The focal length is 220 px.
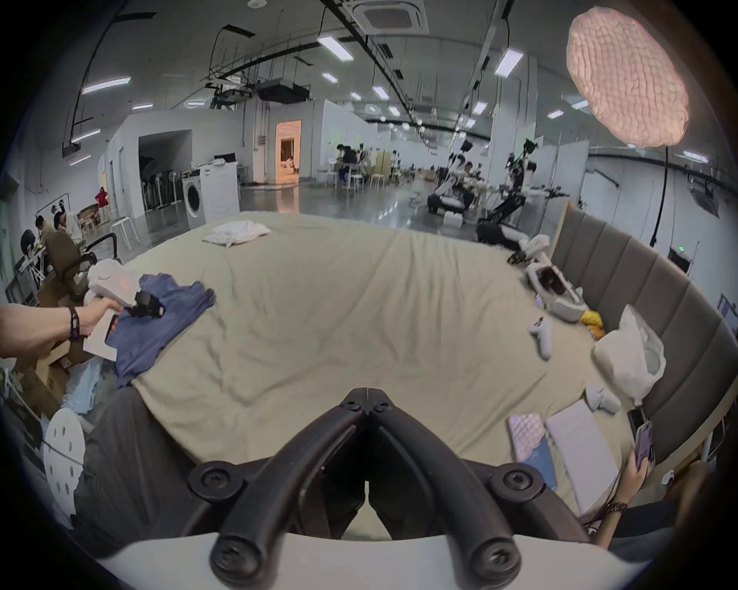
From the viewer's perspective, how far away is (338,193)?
501.7 centimetres

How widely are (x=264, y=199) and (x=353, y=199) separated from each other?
203.9 centimetres

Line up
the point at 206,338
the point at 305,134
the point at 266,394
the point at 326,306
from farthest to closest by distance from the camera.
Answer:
the point at 305,134
the point at 326,306
the point at 206,338
the point at 266,394

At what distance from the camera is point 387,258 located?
73.8 centimetres

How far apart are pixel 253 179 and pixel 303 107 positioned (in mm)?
2966

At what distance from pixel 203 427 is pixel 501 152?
662.9 centimetres

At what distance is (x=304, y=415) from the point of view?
27.7 cm

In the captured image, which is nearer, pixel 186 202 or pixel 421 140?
pixel 186 202

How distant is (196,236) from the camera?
33.73 inches

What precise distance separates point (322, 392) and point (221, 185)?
2.898 meters

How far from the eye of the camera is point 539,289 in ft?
1.982

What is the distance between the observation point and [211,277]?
0.549 m

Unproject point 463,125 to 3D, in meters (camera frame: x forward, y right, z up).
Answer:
(5.272, 3.077, 5.531)

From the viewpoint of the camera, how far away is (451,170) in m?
3.253

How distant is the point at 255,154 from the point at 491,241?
755.7 centimetres

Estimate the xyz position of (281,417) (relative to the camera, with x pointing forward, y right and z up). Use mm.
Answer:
(267, -125, -177)

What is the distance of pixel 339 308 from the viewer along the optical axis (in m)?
0.489

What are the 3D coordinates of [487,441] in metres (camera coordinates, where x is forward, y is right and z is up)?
(0.253, 0.179, -0.222)

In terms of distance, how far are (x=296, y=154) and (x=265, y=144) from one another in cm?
131.0

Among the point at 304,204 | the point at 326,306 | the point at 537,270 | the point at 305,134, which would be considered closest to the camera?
the point at 326,306

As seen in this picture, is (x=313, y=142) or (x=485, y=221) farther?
(x=313, y=142)

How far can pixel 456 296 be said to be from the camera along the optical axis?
1.897ft

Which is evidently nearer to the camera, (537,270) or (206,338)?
(206,338)
